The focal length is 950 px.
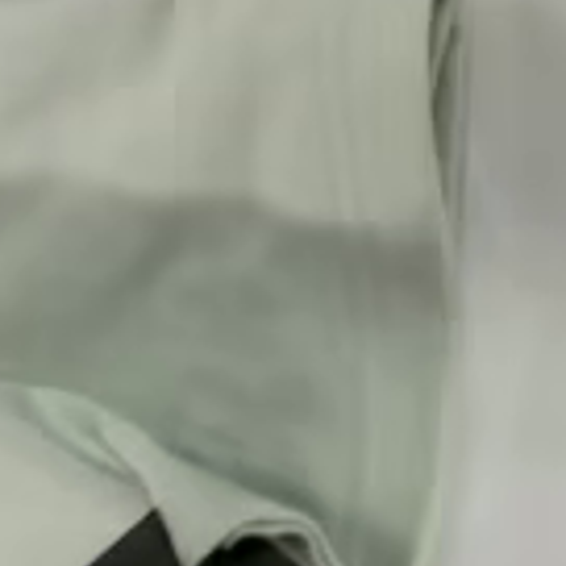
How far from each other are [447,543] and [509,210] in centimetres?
7.2

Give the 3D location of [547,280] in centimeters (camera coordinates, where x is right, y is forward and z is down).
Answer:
(4.8, 18.3, 0.0)

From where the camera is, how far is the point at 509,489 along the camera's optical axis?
0.196m

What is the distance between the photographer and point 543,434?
0.623 feet

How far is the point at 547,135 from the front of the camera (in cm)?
17.7

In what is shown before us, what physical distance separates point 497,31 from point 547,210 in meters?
0.033

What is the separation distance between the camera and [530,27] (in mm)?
174

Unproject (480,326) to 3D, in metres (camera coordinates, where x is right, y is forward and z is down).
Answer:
(0.038, 0.191, 0.009)

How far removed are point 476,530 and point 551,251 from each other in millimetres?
61

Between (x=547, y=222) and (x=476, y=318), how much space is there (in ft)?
0.075

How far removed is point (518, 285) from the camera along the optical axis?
0.609ft

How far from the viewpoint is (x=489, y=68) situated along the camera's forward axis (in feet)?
0.588

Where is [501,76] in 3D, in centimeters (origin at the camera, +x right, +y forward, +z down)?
(3.9, 17.9, -3.7)

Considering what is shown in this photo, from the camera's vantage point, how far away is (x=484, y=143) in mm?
183

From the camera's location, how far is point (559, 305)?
0.183 meters

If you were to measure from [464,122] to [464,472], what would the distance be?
0.070 m

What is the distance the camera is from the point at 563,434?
0.188m
